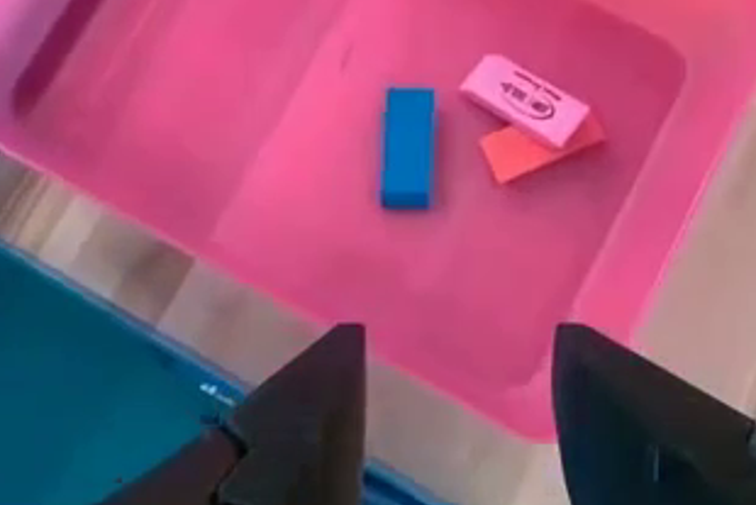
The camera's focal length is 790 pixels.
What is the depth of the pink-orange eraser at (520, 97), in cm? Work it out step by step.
Physical size ≈ 4.8 cm
Endpoints: (473, 69), (574, 129)
Size in pixels = √((574 − 473)² + (129 − 69)²) = 117 px
Depth = focal length × physical size ÷ size in pixels = 790 × 4.8 ÷ 117 = 32.4 cm
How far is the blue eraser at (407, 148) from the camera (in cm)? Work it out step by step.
Physical size ≈ 4.8 cm
Endpoints: (405, 209), (410, 89)
Size in pixels = √((410 − 405)² + (209 − 89)²) = 120 px
Depth = focal length × physical size ÷ size in pixels = 790 × 4.8 ÷ 120 = 31.6 cm
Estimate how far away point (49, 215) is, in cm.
32.3
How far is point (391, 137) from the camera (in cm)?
31.8
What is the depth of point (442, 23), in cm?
33.6
